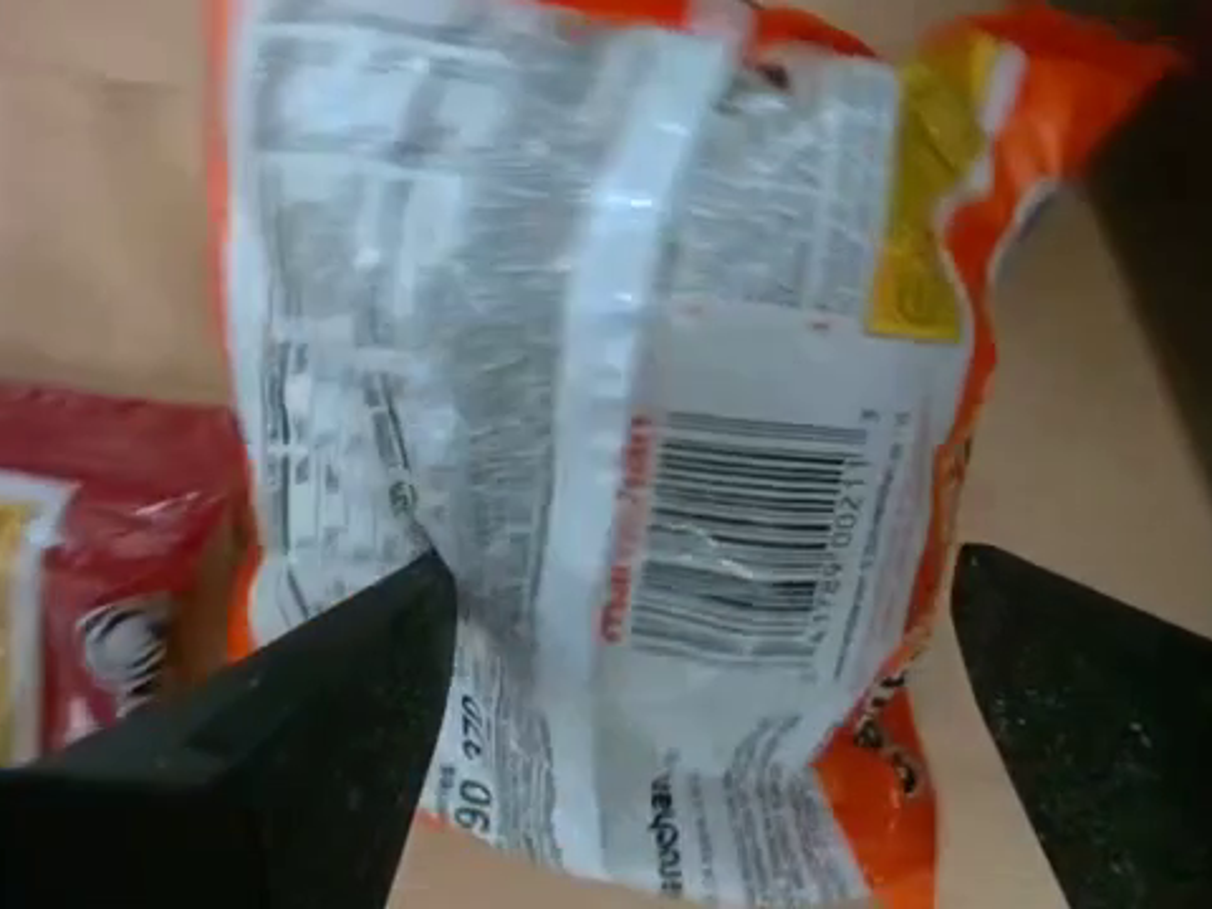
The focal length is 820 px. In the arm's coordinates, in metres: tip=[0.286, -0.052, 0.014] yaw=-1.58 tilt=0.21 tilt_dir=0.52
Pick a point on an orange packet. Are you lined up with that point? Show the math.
Orange packet: pixel (657, 433)
Where the gripper would land: (710, 596)
Gap right in the picture ≈ -0.005 m
Gap up in the picture ≈ 0.025 m
Picture right, in the arm's axes = (cos(yaw), sin(yaw)) = (cos(-1.58), sin(-1.58)) = (-0.009, -1.000)
Picture up, in the arm's axes = (-sin(yaw), cos(yaw)) = (1.000, -0.009)
Move = gap right * picture right + gap up * picture up = -0.005 * (-0.009, -1.000) + 0.025 * (1.000, -0.009) = (0.025, 0.005) m
New position = tip + move = (0.286, -0.052) + (0.025, 0.005) = (0.311, -0.047) m
Length of the move = sqrt(0.025^2 + 0.005^2) = 0.025 m
Lined up (within 0.02 m)? 0.025 >= 0.02, so no
